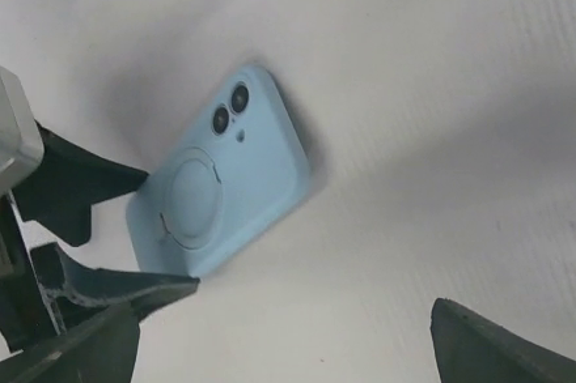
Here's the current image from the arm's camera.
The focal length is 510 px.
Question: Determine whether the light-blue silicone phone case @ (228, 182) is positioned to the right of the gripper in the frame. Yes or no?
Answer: no

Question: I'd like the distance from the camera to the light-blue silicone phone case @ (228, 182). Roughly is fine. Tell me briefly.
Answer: Measured from the camera, the light-blue silicone phone case @ (228, 182) is 26 centimeters away.

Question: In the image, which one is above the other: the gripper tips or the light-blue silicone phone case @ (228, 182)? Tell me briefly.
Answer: In the image, the light-blue silicone phone case @ (228, 182) is above the gripper tips.

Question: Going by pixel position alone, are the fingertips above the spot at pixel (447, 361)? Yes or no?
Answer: Yes.

